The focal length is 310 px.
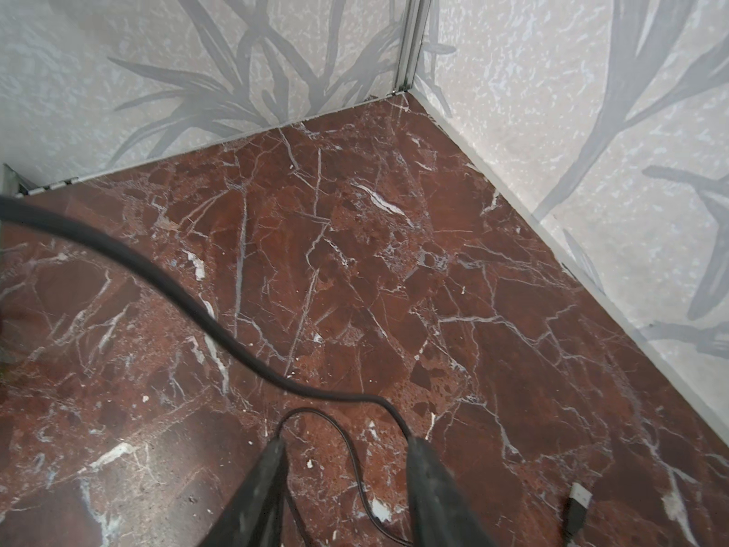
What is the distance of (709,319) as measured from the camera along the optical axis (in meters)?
0.38

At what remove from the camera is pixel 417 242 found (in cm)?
45.5

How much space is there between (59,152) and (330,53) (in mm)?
494

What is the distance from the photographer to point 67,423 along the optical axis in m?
0.30

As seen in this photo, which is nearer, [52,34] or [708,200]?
[708,200]

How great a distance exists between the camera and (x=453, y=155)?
0.55 m

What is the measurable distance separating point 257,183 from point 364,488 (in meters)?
0.41

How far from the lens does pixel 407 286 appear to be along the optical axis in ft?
1.38

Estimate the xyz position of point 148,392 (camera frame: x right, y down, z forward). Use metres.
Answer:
(-0.238, 0.122, 0.321)

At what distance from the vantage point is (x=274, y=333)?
368 mm

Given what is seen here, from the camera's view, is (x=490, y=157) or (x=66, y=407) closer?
(x=66, y=407)

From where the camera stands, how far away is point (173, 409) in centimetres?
31.6

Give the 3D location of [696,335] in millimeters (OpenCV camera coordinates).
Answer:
(389, 68, 391)

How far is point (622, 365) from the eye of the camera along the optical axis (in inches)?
15.61

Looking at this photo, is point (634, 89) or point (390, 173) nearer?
point (634, 89)

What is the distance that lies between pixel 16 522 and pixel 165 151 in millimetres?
528

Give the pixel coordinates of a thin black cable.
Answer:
(357, 469)

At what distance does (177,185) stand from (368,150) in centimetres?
31.8

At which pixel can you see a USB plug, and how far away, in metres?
(579, 501), 0.316 metres
